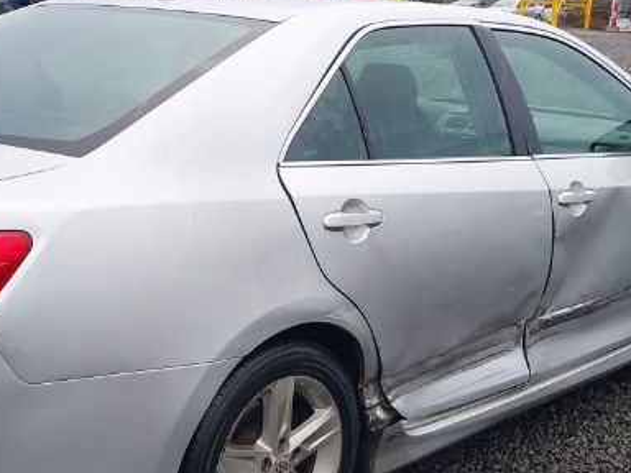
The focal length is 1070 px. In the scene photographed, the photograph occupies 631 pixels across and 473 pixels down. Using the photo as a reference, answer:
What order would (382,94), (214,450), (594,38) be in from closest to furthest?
(214,450) < (382,94) < (594,38)

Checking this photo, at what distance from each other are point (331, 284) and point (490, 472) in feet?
3.98

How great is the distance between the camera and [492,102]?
360cm

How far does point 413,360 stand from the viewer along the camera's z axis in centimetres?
312

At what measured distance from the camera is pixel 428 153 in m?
3.25

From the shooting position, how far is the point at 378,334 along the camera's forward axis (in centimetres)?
295

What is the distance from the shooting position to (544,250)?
3540 mm

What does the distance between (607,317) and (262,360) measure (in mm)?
1826

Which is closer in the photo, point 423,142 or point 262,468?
point 262,468

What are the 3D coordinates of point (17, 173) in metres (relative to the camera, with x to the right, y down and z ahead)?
(-0.66, -0.14, 2.33)

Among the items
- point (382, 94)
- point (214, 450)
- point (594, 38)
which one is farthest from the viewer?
point (594, 38)

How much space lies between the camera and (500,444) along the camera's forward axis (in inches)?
152

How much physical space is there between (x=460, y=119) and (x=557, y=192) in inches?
16.6

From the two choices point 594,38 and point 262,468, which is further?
point 594,38

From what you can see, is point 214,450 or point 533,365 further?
point 533,365

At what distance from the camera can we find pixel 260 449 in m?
2.71

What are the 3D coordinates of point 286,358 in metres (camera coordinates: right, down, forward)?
(-0.07, 0.31, 2.67)

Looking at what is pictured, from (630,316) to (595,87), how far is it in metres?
0.87

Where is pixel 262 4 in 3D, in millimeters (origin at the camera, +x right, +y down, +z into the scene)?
(-168, -716, 3343)

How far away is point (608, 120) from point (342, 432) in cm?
185

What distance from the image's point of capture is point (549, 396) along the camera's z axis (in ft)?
12.2

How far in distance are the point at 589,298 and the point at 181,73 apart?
5.83ft

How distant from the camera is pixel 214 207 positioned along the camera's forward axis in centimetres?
252
